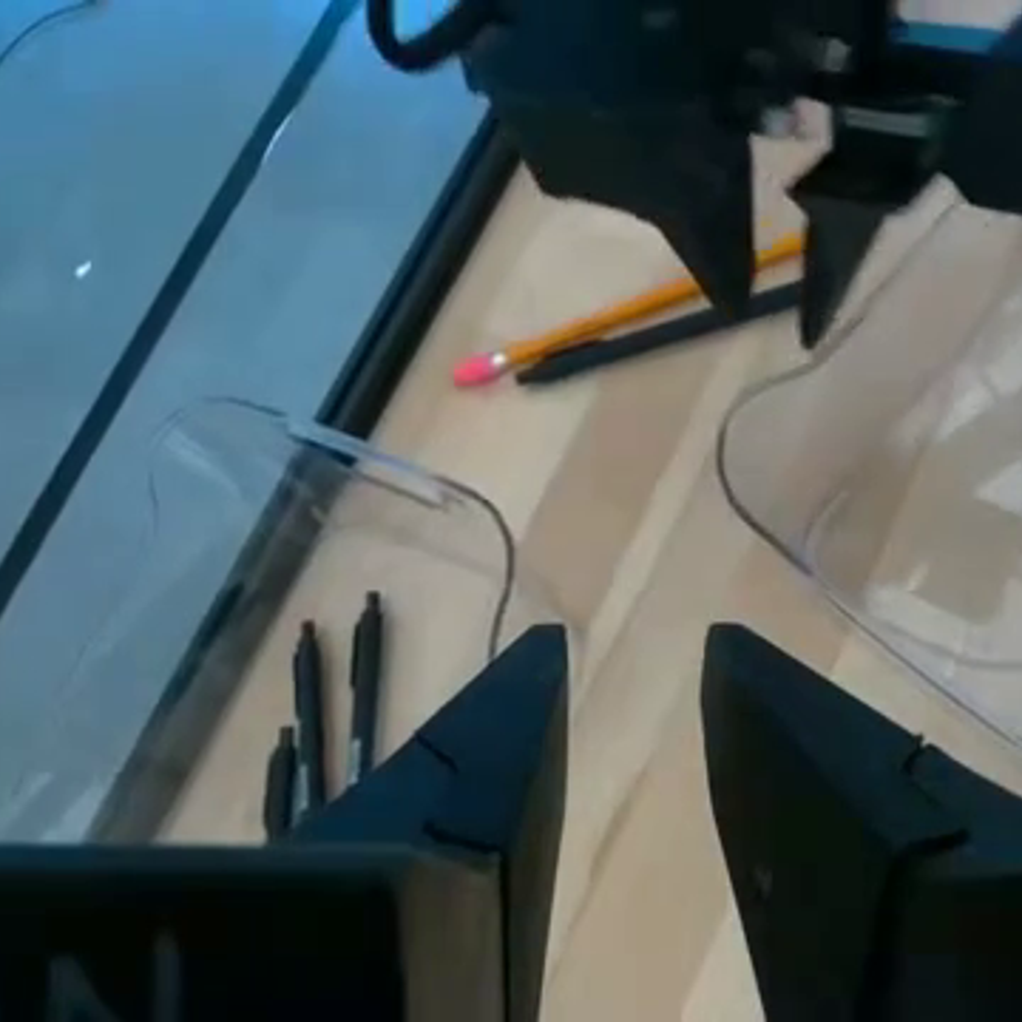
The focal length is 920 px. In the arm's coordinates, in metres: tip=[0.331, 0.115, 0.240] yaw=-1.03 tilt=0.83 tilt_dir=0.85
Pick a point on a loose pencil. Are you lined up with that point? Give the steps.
Loose pencil: at (631, 313)
Where the gripper would land if lowered vertically: (801, 855)
Offset right in the picture ≈ -0.051 m
Offset up in the picture ≈ 0.236 m
Picture right, in the arm's axes = (cos(yaw), sin(yaw)) = (cos(-1.03), sin(-1.03)) = (0.515, -0.857)
Picture up, in the arm's axes = (-sin(yaw), cos(yaw)) = (0.857, 0.515)
Move = offset right × picture right + offset up × picture up = -0.051 × (0.515, -0.857) + 0.236 × (0.857, 0.515) = (0.176, 0.165) m
Goal = tip + move = (0.331, 0.115) + (0.176, 0.165) = (0.507, 0.280) m
Distance to move = √(0.176² + 0.165²) = 0.241 m
Lined up (within 0.02 m)? 0.241 ≥ 0.02, so no
